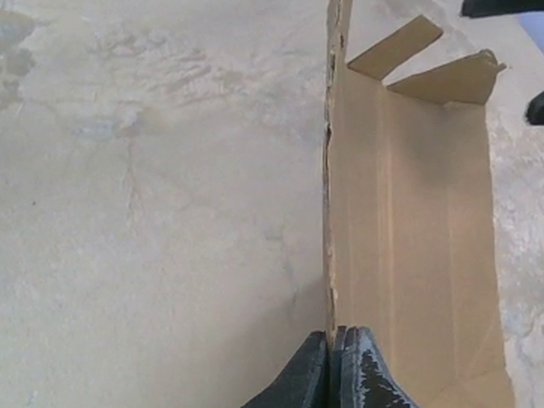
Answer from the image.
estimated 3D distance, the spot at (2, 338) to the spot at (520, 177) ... 41 centimetres
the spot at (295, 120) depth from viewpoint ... 45 centimetres
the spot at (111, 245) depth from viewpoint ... 35 centimetres
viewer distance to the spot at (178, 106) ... 41 centimetres
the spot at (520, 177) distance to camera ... 53 centimetres
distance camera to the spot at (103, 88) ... 40 centimetres
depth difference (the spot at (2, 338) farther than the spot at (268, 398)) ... 20 centimetres
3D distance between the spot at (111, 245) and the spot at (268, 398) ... 26 centimetres
